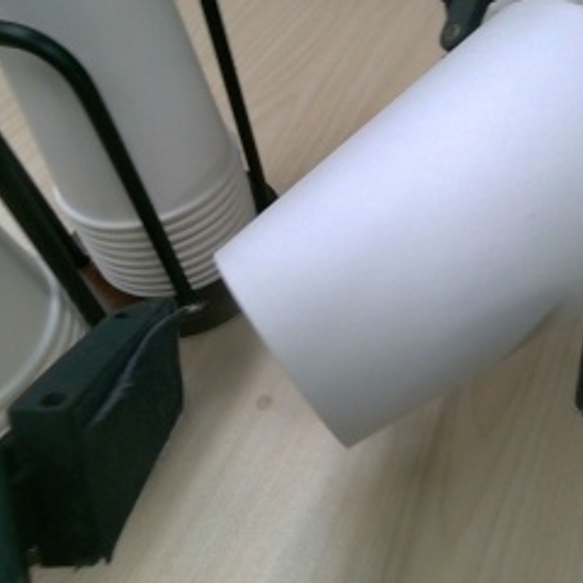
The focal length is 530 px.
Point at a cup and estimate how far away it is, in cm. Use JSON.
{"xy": [491, 207], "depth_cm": 10.7}
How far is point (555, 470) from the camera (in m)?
0.180
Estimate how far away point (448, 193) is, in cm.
10.8
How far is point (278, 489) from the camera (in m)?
0.184
